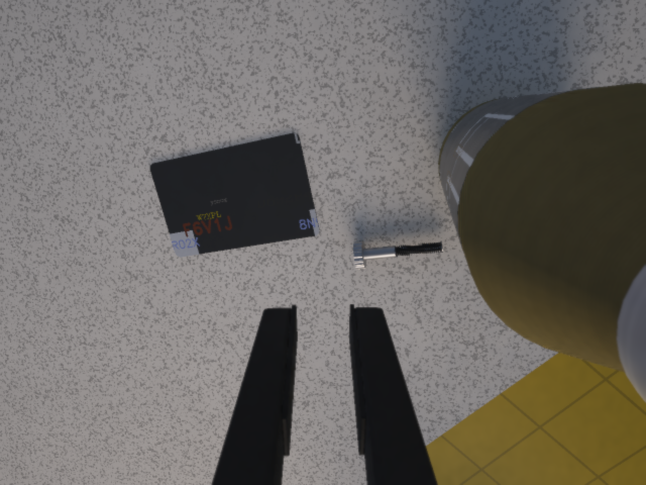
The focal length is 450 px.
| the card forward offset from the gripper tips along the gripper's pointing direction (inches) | 5.1 |
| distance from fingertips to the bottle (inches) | 2.5 |
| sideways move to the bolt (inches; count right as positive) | 1.3 |
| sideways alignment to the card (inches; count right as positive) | -1.8 |
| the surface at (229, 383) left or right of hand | left |
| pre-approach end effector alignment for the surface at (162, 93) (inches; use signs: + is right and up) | -3.3, 1.3 |
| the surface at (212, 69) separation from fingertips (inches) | 6.3 |
